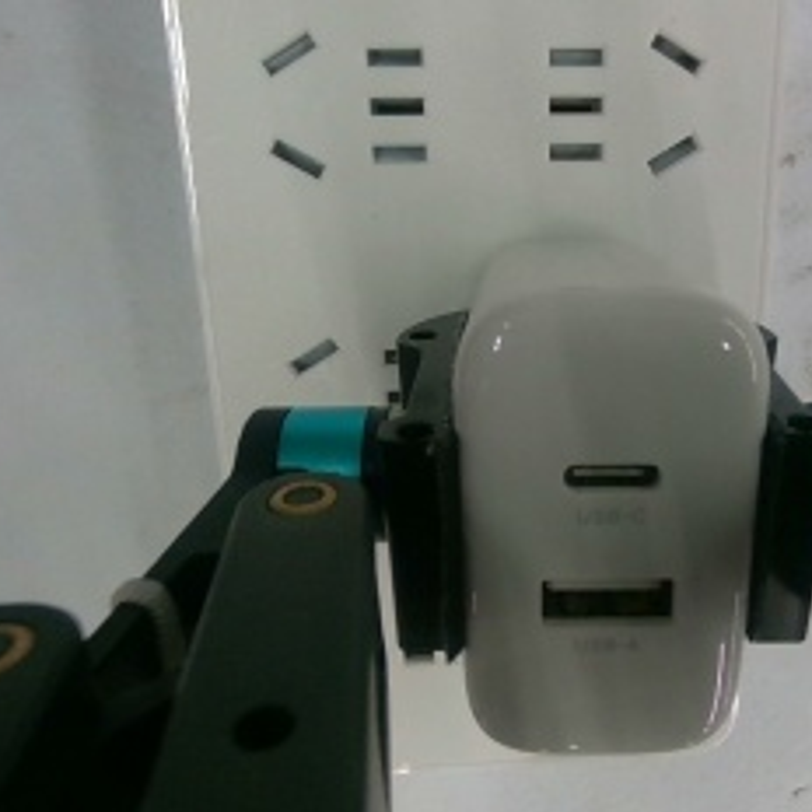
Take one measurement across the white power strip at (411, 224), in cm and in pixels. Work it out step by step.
Physical span ≈ 8.3 cm
Endpoints: (197, 224), (764, 224)
Apparent span = 764 − 197 = 567 px
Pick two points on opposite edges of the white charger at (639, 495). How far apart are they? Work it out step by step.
Physical span ≈ 3.2 cm
Endpoints: (463, 495), (754, 495)
Apparent span = 754 − 463 = 291 px
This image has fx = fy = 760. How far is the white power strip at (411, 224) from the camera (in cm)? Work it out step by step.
Distance from the camera = focal length × physical span ÷ apparent span = 760 × 8.3 ÷ 567 = 11.1 cm
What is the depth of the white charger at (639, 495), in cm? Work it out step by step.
Distance from the camera = focal length × physical span ÷ apparent span = 760 × 3.2 ÷ 291 = 8.4 cm
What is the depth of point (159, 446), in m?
0.15
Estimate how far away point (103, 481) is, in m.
0.15
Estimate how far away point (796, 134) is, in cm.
13.9
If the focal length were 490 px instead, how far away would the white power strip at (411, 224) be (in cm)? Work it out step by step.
Distance from the camera = focal length × physical span ÷ apparent span = 490 × 8.3 ÷ 567 = 7.2 cm
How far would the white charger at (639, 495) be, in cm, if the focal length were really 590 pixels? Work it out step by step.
Distance from the camera = focal length × physical span ÷ apparent span = 590 × 3.2 ÷ 291 = 6.5 cm
